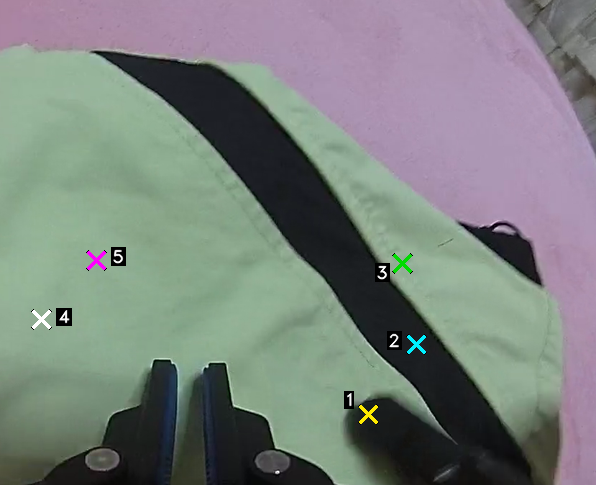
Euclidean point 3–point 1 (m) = 0.070
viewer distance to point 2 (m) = 0.188
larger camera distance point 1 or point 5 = point 1
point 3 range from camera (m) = 0.198
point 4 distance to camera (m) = 0.119
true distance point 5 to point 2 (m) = 0.137
